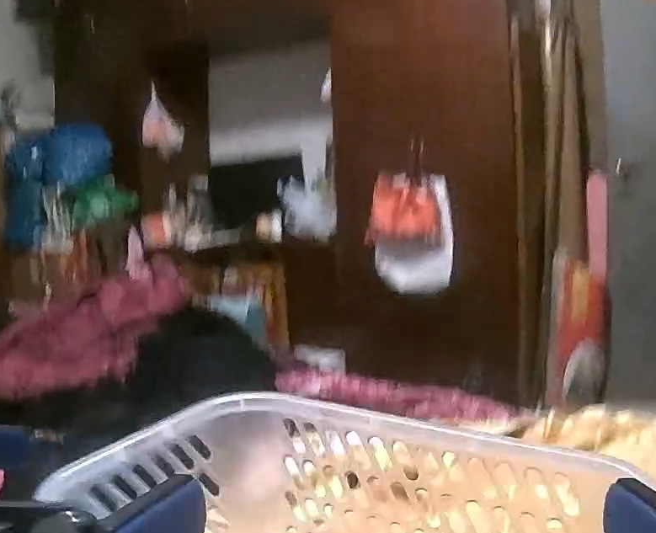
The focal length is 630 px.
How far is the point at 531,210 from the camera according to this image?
2341 mm

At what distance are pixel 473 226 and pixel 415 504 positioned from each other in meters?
2.076

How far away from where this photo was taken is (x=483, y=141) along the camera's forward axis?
2286 mm

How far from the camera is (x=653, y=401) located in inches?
91.33

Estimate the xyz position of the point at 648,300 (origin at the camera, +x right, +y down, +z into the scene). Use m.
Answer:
(1.282, 0.116, 2.307)

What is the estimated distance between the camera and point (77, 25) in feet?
10.639

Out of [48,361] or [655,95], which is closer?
[48,361]

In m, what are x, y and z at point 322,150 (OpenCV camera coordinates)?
(-0.032, -0.577, 3.101)

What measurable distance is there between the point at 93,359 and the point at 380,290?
57.80 inches

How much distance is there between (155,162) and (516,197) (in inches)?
73.26

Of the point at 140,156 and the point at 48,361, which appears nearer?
the point at 48,361

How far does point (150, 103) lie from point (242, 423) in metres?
2.990

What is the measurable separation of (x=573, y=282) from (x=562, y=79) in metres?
0.857

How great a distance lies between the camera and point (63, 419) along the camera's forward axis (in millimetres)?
1175

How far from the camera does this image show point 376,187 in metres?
2.516

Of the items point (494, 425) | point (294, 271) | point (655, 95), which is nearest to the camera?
point (494, 425)

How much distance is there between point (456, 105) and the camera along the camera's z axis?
2.314 m

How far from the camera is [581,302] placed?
91.70 inches

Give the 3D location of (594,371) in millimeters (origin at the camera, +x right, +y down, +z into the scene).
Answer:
(1065, 413, 2349)

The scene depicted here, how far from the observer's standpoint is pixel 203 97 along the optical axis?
3414 mm

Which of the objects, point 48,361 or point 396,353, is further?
point 396,353

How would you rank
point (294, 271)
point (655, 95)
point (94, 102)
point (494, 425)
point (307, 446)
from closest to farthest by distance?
point (307, 446)
point (494, 425)
point (655, 95)
point (294, 271)
point (94, 102)

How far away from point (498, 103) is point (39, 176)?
7.443 feet
